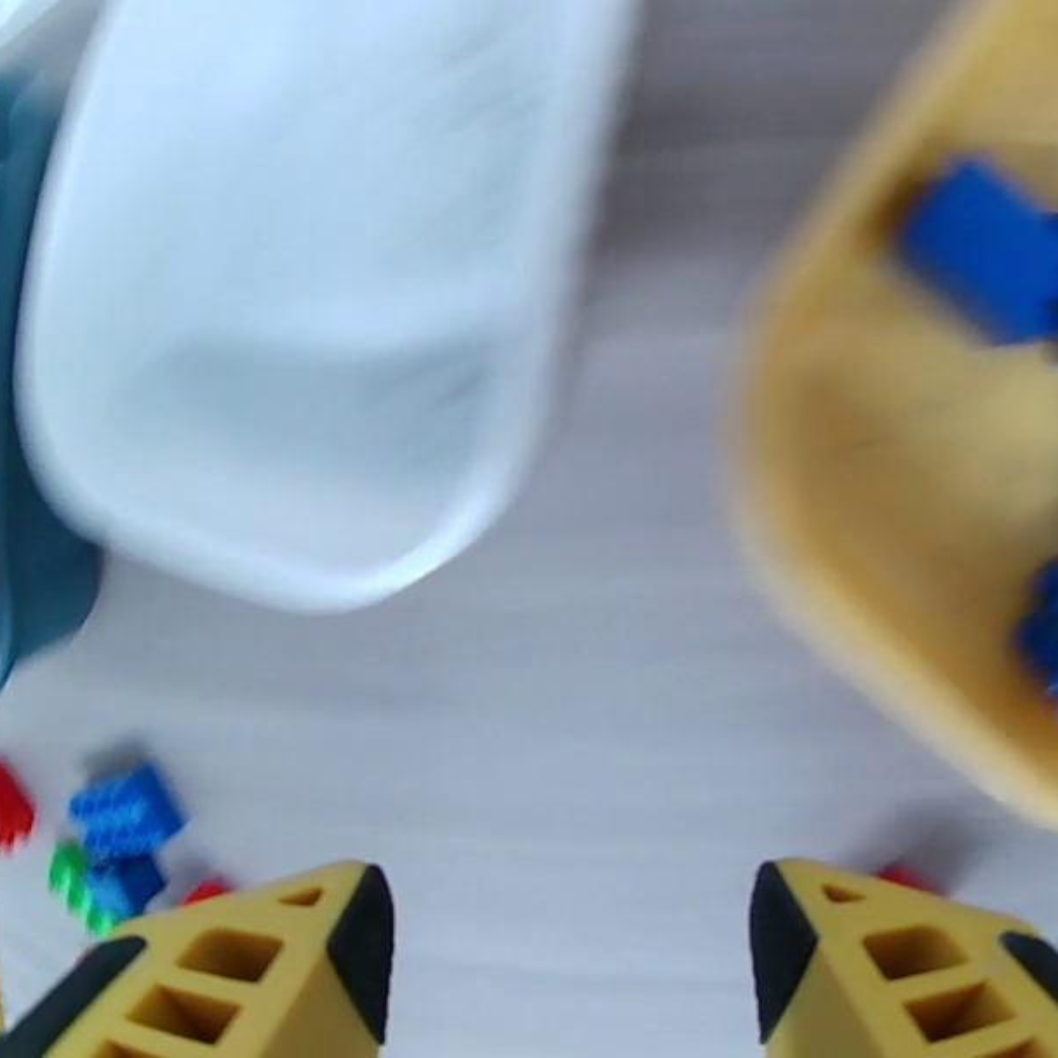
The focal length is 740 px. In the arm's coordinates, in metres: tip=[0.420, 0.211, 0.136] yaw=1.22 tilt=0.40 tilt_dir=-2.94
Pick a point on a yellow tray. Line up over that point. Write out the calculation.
Yellow tray: at (919, 465)
Spot straight below the gripper: (686, 647)
Gap right in the picture: about 0.064 m
Gap up in the picture: about 0.053 m
Picture right, in the arm's axes = (cos(yaw), sin(yaw)) = (cos(1.22), sin(1.22)) = (0.344, 0.939)
Picture up, in the arm's axes = (-sin(yaw), cos(yaw)) = (-0.939, 0.344)
Move = gap right * picture right + gap up * picture up = 0.064 * (0.344, 0.939) + 0.053 * (-0.939, 0.344) = (-0.028, 0.078) m
Goal = tip + move = (0.420, 0.211) + (-0.028, 0.078) = (0.392, 0.289) m
Length of the move = sqrt((-0.028)^2 + 0.078^2) = 0.083 m
Lined up before the move (within 0.02 m)? 0.083 >= 0.02, so no
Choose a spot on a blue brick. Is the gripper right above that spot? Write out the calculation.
Blue brick: at (987, 247)
Spot straight below the gripper: (686, 647)
Gap right in the picture: about 0.075 m
Gap up in the picture: about 0.106 m
Picture right, in the arm's axes = (cos(yaw), sin(yaw)) = (cos(1.22), sin(1.22)) = (0.344, 0.939)
Picture up, in the arm's axes = (-sin(yaw), cos(yaw)) = (-0.939, 0.344)
Move = gap right * picture right + gap up * picture up = 0.075 * (0.344, 0.939) + 0.106 * (-0.939, 0.344) = (-0.074, 0.107) m
Goal = tip + move = (0.420, 0.211) + (-0.074, 0.107) = (0.346, 0.318) m
Length of the move = sqrt((-0.074)^2 + 0.107^2) = 0.130 m
Lined up (within 0.02 m)? 0.130 >= 0.02, so no
